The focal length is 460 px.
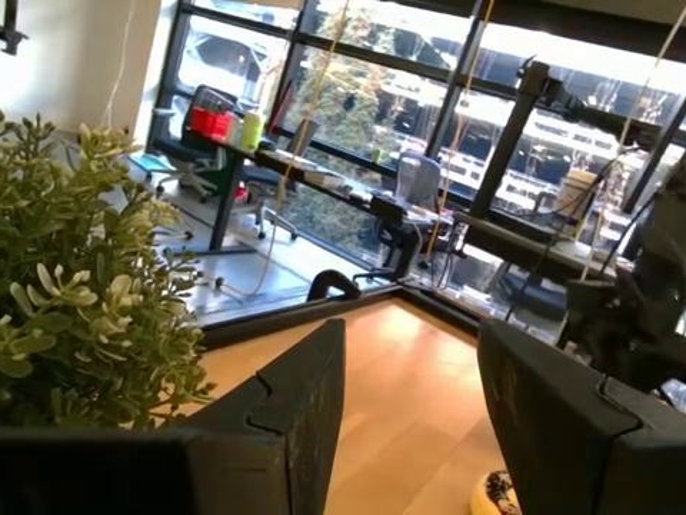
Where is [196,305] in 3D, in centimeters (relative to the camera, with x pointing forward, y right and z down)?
(251.6, -78.4, 25.8)

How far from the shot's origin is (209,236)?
357.8 cm

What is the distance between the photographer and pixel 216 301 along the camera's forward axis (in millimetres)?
2625

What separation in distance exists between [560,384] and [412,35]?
4088 mm

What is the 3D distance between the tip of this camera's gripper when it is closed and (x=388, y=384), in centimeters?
43.0

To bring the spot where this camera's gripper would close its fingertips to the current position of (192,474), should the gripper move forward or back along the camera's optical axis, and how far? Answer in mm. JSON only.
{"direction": "back", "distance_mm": 74}

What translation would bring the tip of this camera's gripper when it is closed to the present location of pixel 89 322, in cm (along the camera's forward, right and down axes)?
(3.7, -9.3, 0.0)

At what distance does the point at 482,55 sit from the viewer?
3491 millimetres

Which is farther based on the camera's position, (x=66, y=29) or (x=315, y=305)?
(x=66, y=29)

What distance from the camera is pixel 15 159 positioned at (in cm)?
15.6

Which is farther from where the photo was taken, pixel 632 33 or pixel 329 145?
pixel 329 145

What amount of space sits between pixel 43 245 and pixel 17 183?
0.073 ft

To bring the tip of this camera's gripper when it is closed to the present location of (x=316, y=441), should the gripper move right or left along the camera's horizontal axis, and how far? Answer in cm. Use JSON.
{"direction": "left", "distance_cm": 1.9}

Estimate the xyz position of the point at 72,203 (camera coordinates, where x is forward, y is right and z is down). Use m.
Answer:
(0.165, -0.095, -0.019)

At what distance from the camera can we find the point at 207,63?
15.673 feet

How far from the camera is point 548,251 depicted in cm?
100.5

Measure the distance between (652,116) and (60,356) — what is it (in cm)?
367.0

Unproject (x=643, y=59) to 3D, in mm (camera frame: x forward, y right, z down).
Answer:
(2984, 2001, -1317)

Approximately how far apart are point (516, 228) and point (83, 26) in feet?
15.362

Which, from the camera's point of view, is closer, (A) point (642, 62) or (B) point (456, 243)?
(B) point (456, 243)

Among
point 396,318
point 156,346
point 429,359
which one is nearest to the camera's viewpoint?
point 156,346

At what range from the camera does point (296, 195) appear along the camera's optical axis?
412.1 cm

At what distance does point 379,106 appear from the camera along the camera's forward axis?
382.2cm

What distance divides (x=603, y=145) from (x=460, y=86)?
3.699 ft

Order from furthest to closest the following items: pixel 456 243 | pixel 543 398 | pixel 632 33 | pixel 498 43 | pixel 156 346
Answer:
pixel 498 43 → pixel 632 33 → pixel 456 243 → pixel 156 346 → pixel 543 398

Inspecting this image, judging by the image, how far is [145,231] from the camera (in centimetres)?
19.9

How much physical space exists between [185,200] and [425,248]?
2.793m
